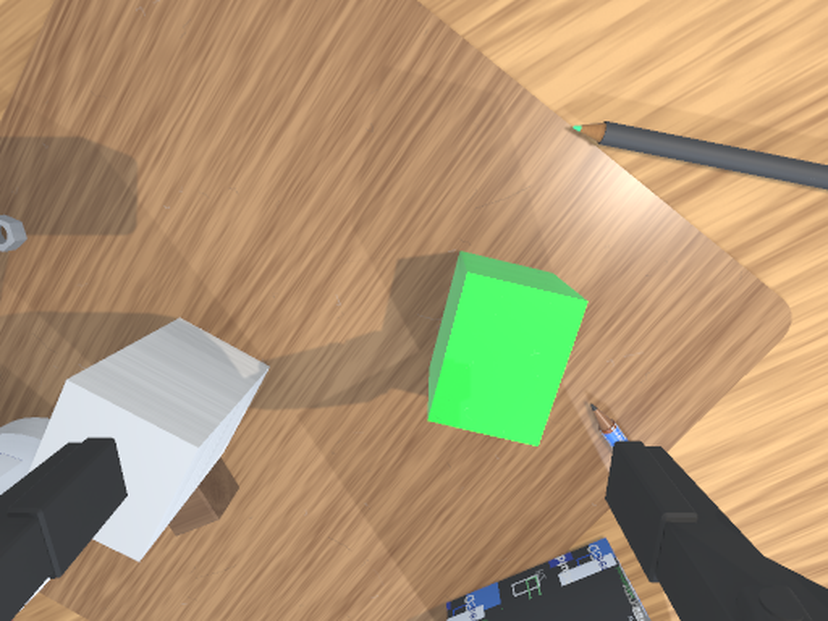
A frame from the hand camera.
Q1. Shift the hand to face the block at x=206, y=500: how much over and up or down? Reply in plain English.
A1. Depth aside, aligning with the block at x=206, y=500 needs a move of 3.1 inches left and 3.2 inches down.

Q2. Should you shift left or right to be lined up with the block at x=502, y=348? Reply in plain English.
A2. In the photo, the block at x=502, y=348 is found to the right of the gripper.

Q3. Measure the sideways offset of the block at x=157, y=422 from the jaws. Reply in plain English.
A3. The arm's lateral step to align the jaws with the block at x=157, y=422 is 2.8 inches left.

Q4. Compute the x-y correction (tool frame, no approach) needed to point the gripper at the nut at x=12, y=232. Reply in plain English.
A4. The in-plane displacement between the gripper axis and the nut at x=12, y=232 amounts to 6.1 inches left and 1.1 inches up.

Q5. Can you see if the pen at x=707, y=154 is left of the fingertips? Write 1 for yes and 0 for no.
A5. 0

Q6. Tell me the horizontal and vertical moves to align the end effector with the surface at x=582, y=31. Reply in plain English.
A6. For the TCP to aim directly at the surface at x=582, y=31, the required in-plane correction is 2.8 inches right and 4.0 inches up.

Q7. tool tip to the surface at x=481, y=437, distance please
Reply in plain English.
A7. The separation between the fingertips and the surface at x=481, y=437 measures 5.2 inches.

